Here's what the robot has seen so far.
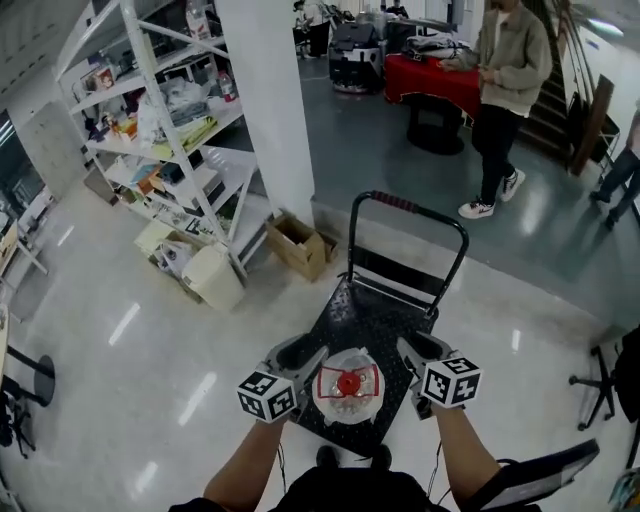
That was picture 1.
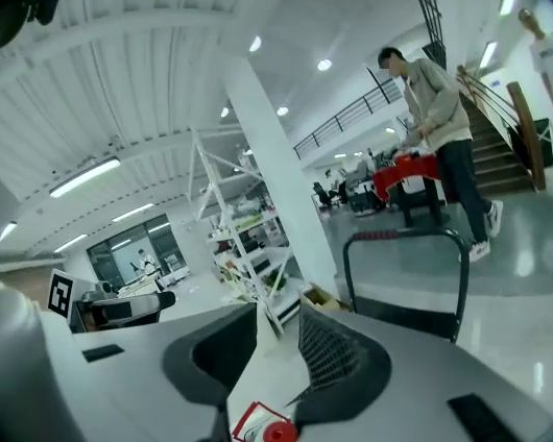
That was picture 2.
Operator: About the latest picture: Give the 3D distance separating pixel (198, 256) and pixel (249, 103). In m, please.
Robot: 5.31 meters
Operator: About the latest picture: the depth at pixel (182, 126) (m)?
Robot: 2.12 meters
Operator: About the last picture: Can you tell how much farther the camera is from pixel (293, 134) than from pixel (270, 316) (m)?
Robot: 6.68 meters
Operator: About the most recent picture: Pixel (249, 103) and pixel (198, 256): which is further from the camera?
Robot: pixel (198, 256)
